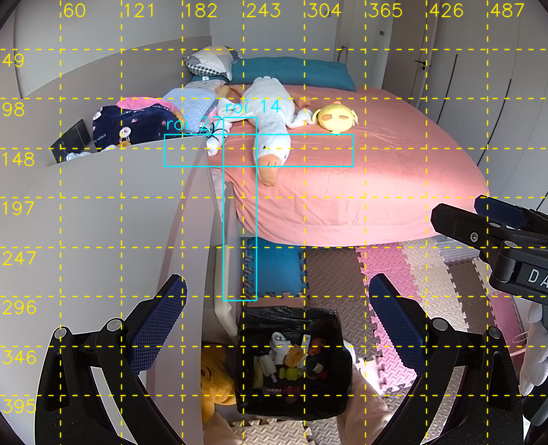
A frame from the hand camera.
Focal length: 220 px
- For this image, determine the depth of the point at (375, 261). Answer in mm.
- 1058 mm.
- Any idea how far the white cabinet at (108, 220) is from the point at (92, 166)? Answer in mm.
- 199 mm.
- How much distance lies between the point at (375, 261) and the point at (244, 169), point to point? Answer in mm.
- 785 mm.
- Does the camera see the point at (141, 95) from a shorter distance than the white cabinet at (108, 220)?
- No.
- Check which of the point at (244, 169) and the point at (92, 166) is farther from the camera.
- The point at (244, 169).
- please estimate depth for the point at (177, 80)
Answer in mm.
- 1263 mm.
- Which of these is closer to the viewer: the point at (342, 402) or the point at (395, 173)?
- The point at (342, 402).
